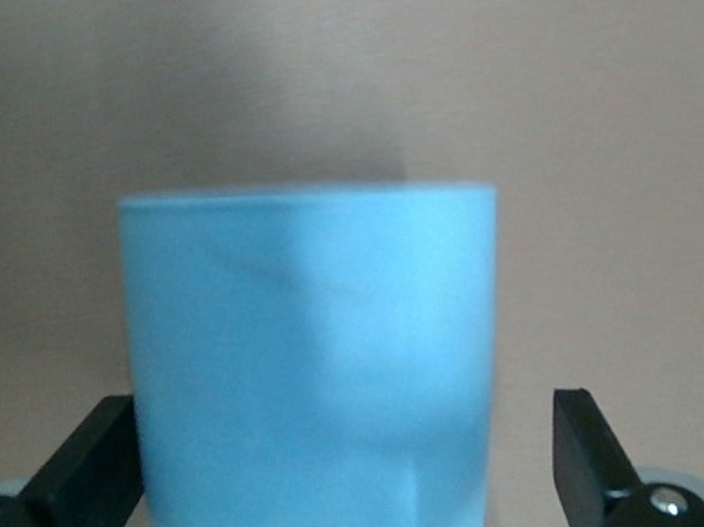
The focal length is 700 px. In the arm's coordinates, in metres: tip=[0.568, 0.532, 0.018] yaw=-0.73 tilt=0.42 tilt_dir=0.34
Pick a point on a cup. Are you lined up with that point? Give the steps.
Cup: pixel (312, 370)
Spot straight below the gripper: (351, 429)
Offset right in the picture ~ -0.014 m
Offset up in the picture ~ 0.014 m
Picture right, in the arm's axes = (cos(yaw), sin(yaw)) = (cos(-0.73), sin(-0.73)) = (0.745, -0.667)
Picture up, in the arm's axes = (-sin(yaw), cos(yaw)) = (0.667, 0.745)
Move = offset right * picture right + offset up * picture up = -0.014 * (0.745, -0.667) + 0.014 * (0.667, 0.745) = (-0.001, 0.020) m
New position = tip + move = (0.568, 0.532) + (-0.001, 0.020) = (0.567, 0.552) m
Distance to move = sqrt((-0.001)**2 + 0.020**2) = 0.02002 m
Lined up (within 0.02 m)? 0.02002 >= 0.02, so no
